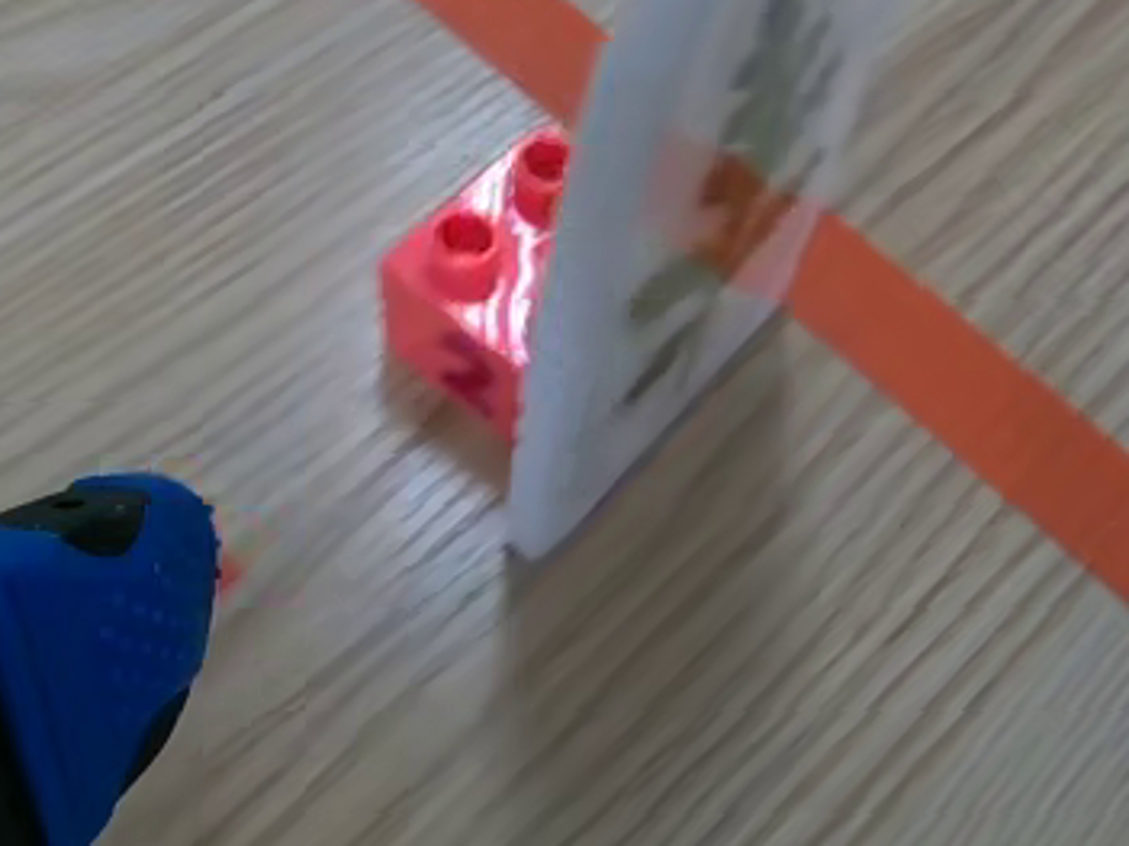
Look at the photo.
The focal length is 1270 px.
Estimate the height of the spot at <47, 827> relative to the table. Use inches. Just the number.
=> 1.9
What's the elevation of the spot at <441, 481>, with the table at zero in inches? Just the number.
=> 0.0
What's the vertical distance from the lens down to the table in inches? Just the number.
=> 5.8
